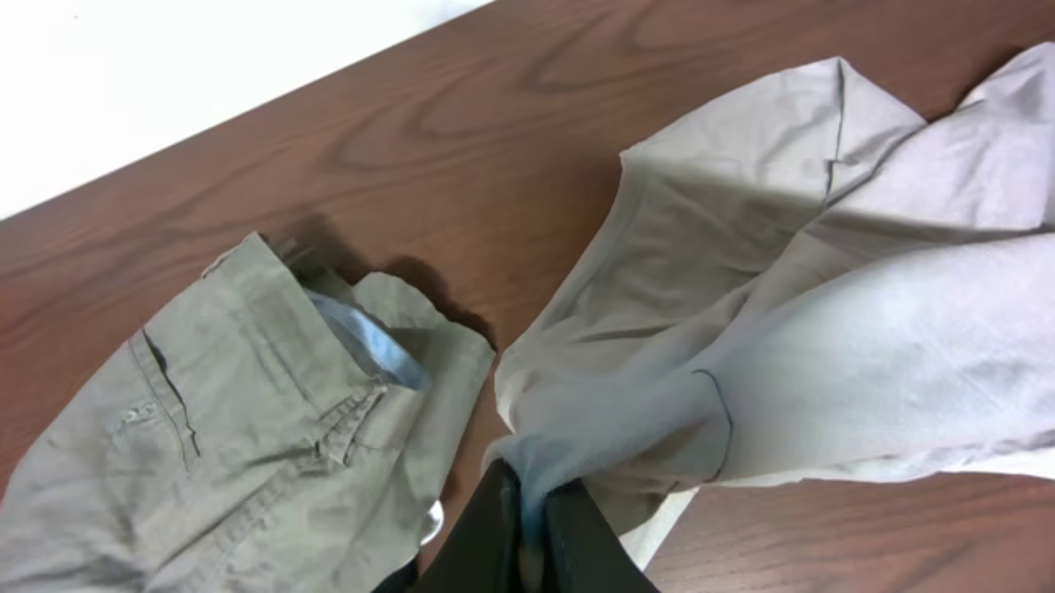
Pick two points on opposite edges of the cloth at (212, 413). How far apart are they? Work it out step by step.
Real size ~ 26.6 cm
Endpoints: (61, 413), (468, 413)
Apparent size = 468 - 61 = 407 px
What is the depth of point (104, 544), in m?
0.301
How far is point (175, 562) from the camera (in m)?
0.288
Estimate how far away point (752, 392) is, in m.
0.278
